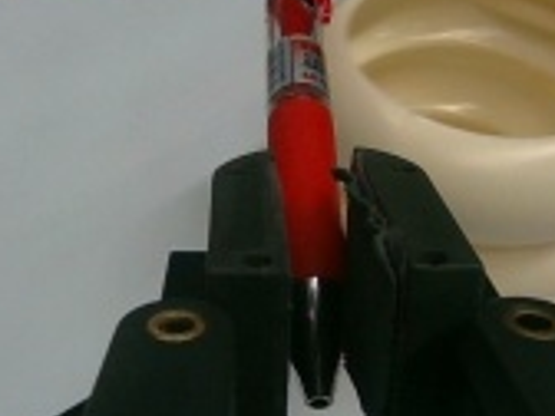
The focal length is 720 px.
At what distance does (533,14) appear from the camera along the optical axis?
233 millimetres

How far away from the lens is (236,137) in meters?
0.316

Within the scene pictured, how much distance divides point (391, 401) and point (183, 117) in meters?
0.257

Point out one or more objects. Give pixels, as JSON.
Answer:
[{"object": "red pen", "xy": [295, 90]}]

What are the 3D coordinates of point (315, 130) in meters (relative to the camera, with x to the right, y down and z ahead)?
(0.006, -0.013, 0.116)

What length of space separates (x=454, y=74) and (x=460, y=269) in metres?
0.191

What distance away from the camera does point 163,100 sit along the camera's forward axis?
332 mm

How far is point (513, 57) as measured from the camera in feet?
0.803

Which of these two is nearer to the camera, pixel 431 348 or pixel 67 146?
pixel 431 348

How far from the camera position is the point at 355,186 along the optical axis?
0.100 meters

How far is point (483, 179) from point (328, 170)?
0.077m

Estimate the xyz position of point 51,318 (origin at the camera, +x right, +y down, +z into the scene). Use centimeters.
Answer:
(-8.1, 4.0, 25.5)

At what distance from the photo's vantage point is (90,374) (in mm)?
242

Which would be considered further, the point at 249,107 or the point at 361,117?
the point at 249,107

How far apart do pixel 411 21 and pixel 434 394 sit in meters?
0.179

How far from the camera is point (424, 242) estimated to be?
8.2cm

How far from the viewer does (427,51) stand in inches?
9.75

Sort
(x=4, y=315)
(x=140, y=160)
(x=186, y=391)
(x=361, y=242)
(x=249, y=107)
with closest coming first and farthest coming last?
(x=186, y=391)
(x=361, y=242)
(x=4, y=315)
(x=140, y=160)
(x=249, y=107)
